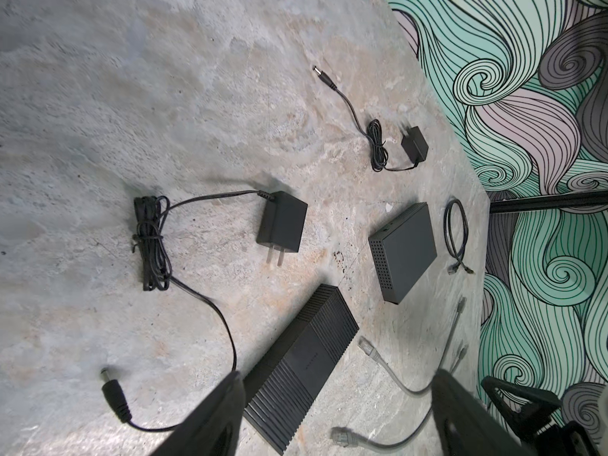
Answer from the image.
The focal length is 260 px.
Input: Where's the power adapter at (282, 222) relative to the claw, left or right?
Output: left
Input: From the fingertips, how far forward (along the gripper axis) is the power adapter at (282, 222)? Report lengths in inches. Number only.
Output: 6.3
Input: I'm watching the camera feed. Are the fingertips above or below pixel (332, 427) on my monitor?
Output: above
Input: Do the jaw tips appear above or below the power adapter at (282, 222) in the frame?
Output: below
